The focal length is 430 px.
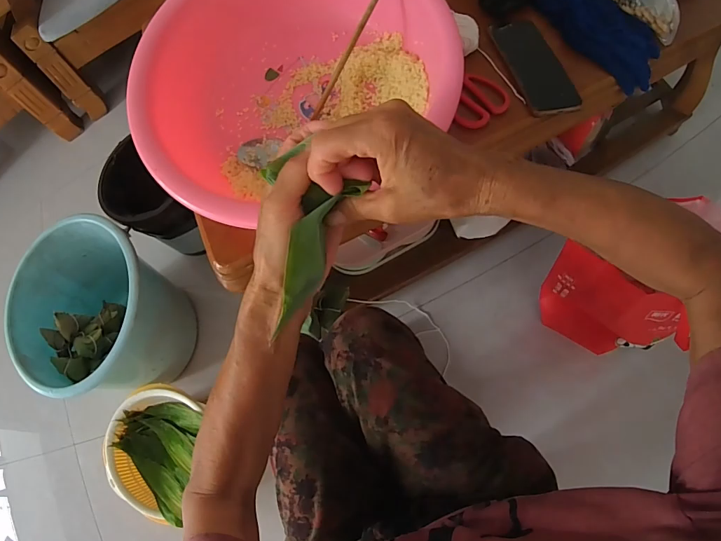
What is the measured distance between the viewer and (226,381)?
30.6 cm

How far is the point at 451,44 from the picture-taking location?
0.374 metres

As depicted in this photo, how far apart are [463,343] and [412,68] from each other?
564mm

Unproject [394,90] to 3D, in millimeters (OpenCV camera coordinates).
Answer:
(45, -202, 462)

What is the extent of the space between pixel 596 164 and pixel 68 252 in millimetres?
1178

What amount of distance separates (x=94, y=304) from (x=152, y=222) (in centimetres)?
29.4

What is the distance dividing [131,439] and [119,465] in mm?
69

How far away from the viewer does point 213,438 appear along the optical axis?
302mm

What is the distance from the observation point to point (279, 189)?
274 millimetres

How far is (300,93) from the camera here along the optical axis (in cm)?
49.2

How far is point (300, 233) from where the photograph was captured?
271 millimetres

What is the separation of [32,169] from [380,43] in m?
1.388

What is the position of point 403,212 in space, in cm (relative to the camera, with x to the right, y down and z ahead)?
(2.7, -3.4, 26.1)

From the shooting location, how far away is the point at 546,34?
1.681 feet

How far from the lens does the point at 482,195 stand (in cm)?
25.2

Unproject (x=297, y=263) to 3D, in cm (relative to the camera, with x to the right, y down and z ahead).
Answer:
(-4.1, -0.4, 28.0)

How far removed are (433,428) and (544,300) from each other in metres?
0.448

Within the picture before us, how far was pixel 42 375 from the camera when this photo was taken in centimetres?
62.7
